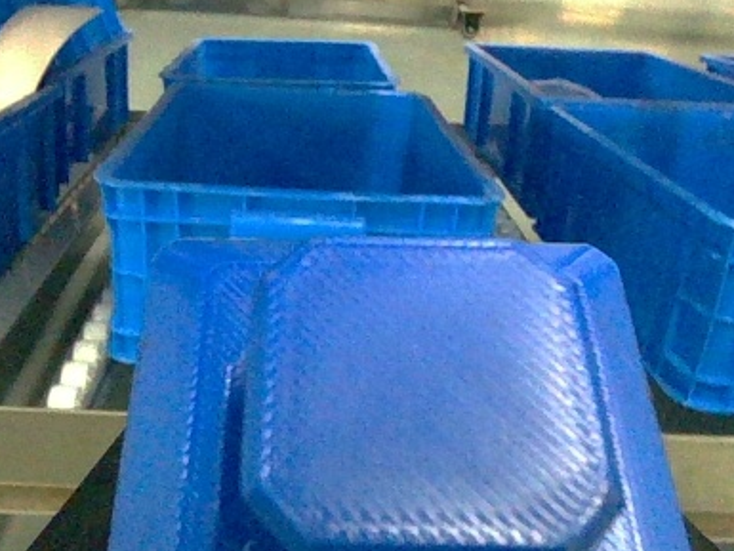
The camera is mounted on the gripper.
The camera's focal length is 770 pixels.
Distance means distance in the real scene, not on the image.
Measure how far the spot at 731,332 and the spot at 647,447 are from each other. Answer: 24.3 inches or so.
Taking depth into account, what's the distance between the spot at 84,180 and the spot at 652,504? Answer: Around 42.9 inches.
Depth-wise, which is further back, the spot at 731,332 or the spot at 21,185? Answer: The spot at 21,185 is further.
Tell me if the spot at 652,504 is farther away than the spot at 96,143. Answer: no
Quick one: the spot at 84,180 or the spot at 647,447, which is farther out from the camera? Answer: Farther: the spot at 84,180
